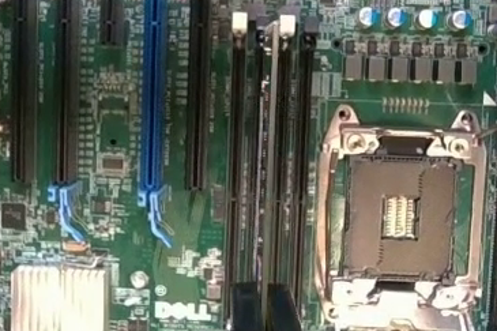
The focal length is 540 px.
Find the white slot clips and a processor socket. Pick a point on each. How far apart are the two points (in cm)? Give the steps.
White slot clips: pixel (289, 23), depth: about 23.0 cm
Processor socket: pixel (399, 207), depth: about 25.0 cm
Offset across the image: about 9.9 cm
Depth offset = 25.0 - 23.0 = 2.0 cm
Distance = sqrt(offset across the image^2 + depth offset^2) = sqrt(9.9^2 + 2.0^2) = 10.1 cm
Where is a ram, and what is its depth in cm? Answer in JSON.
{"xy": [268, 160], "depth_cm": 24.8}
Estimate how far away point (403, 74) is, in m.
0.242
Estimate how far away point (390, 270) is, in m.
0.250
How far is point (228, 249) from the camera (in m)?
0.253
